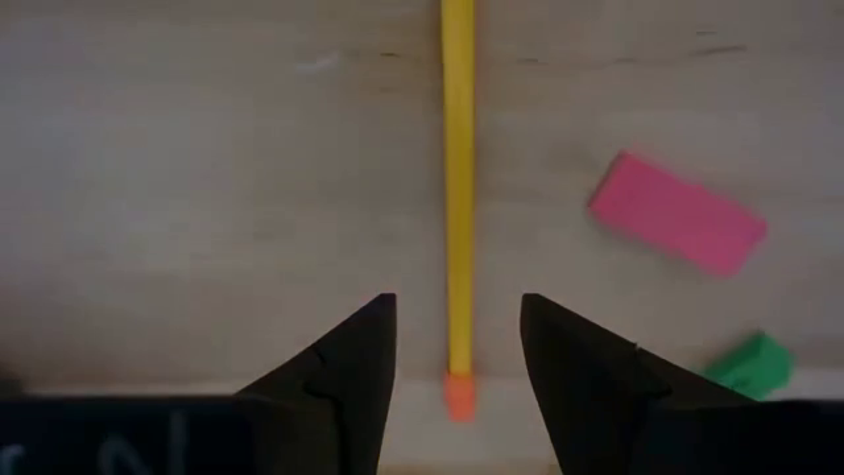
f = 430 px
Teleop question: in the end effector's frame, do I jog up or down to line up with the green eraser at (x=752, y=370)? down
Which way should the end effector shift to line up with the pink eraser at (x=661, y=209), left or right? right
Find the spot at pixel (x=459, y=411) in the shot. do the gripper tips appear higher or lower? higher
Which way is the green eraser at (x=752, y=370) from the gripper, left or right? right
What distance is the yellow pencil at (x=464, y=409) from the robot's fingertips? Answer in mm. around 59 mm
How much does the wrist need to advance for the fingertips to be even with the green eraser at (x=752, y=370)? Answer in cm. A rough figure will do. around 3 cm
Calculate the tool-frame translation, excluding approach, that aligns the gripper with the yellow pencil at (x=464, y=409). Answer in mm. right: 4 mm, then down: 53 mm
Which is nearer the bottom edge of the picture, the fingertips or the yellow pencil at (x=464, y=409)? the yellow pencil at (x=464, y=409)
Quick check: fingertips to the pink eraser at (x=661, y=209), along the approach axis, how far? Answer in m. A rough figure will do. around 0.02 m
